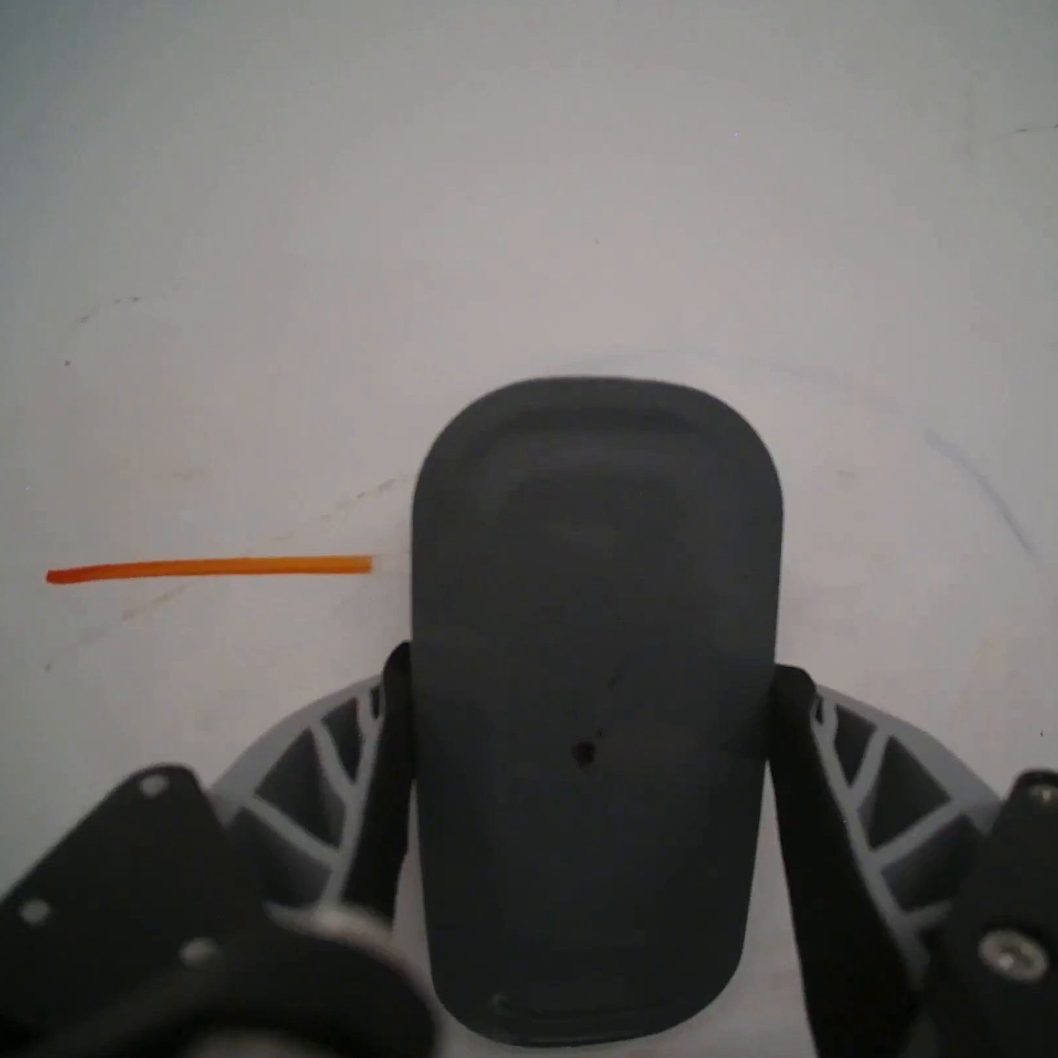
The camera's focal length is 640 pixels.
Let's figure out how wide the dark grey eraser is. 6cm
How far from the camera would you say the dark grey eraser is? 10cm
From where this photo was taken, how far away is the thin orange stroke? 11cm
